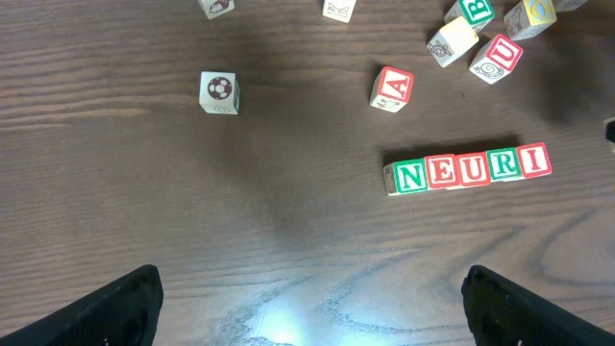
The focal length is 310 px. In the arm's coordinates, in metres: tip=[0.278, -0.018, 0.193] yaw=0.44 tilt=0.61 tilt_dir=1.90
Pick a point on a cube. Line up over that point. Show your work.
Cube: pixel (455, 37)
Spot straight below the gripper: (290, 241)
Gap right in the picture: about 0.154 m
Gap up in the picture: about 0.195 m
Picture right, in the arm's axes = (cos(yaw), sin(yaw)) = (cos(0.44), sin(0.44)) = (0.905, 0.426)
Picture up, in the arm's axes = (-sin(yaw), cos(yaw)) = (-0.426, 0.905)
Move = gap right * picture right + gap up * picture up = 0.154 * (0.905, 0.426) + 0.195 * (-0.426, 0.905) = (0.056, 0.242) m
Target = tip + move = (0.278, -0.018) + (0.056, 0.242) = (0.334, 0.224) m
Length of the move = sqrt(0.056^2 + 0.242^2) = 0.248 m
Lined up already (within 0.02 m)? 0.248 >= 0.02, so no
